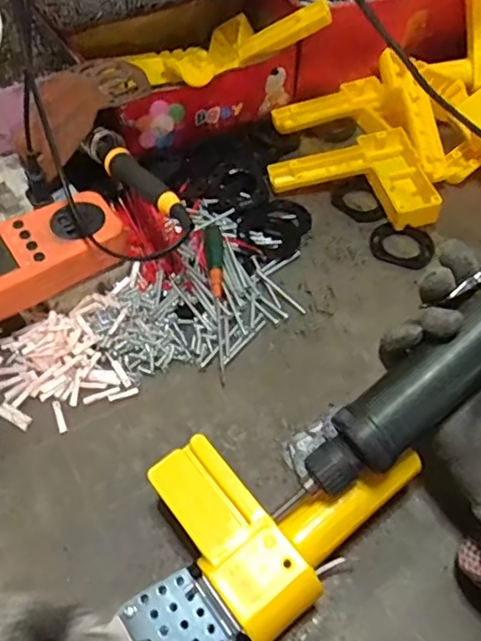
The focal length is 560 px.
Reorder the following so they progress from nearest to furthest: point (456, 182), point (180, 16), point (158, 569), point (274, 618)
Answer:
point (274, 618) < point (158, 569) < point (456, 182) < point (180, 16)

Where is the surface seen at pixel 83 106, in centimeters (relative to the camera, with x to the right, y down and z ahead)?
(-14.1, -19.2, 50.8)

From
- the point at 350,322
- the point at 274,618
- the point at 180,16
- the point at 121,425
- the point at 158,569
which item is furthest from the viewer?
the point at 180,16

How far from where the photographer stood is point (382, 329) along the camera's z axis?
0.466 metres

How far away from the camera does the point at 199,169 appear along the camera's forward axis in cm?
54.6

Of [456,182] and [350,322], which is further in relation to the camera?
[456,182]

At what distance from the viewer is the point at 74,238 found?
43.2 centimetres

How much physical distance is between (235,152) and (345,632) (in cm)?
43.2

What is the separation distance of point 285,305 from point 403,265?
0.117m

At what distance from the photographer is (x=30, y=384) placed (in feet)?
1.379

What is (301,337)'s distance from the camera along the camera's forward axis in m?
0.460

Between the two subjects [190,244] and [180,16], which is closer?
[190,244]

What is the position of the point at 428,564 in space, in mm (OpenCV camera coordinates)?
(120, 155, 354)

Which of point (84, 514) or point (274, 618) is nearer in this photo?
point (274, 618)

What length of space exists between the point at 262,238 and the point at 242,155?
108 mm

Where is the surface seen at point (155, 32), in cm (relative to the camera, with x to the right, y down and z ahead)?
(-9.6, -32.5, 64.3)

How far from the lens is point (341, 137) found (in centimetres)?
62.7

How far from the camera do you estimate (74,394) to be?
16.51 inches

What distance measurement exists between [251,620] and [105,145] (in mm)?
412

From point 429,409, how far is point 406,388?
0.71 inches

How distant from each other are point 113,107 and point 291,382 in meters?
0.293

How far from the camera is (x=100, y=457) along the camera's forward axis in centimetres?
39.4

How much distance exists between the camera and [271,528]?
31.5 centimetres
